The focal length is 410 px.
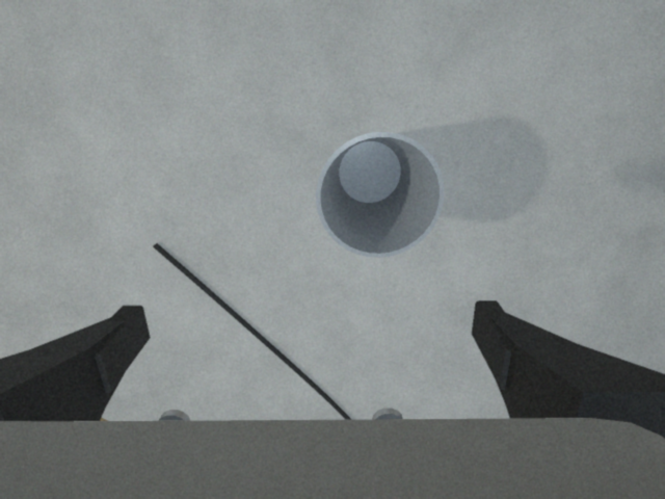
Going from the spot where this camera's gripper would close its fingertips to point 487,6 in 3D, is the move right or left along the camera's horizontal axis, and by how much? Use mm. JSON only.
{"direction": "right", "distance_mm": 121}

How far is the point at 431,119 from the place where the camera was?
327 millimetres

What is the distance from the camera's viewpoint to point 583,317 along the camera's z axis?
392mm

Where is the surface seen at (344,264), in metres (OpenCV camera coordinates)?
(0.011, 0.014, 0.375)

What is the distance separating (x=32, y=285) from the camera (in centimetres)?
38.7

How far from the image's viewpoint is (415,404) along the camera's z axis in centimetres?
43.3

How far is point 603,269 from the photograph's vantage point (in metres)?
0.37

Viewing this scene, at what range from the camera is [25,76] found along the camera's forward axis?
0.32 metres

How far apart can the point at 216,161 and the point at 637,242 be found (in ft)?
1.24

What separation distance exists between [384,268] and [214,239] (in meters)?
0.16

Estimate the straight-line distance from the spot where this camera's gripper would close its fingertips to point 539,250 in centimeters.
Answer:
31.4

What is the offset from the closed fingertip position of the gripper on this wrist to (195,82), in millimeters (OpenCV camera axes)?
(-101, -153, 197)

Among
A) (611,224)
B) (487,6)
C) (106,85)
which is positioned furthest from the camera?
(611,224)

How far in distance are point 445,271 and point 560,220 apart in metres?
0.11

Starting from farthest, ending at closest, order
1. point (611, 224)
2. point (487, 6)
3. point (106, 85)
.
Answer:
point (611, 224) → point (106, 85) → point (487, 6)

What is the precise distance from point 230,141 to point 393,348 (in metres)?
0.25

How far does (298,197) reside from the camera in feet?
1.16

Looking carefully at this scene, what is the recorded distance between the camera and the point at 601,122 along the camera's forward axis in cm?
32.7

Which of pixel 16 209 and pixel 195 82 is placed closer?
pixel 195 82

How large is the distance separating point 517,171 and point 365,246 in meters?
0.16

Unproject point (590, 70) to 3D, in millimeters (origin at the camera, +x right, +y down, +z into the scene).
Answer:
(199, -138, 313)

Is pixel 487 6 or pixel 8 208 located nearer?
pixel 487 6

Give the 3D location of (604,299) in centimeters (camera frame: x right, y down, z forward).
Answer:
(25.8, 4.8, 38.5)

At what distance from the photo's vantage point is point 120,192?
353 mm

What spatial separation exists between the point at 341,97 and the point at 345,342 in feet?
0.75
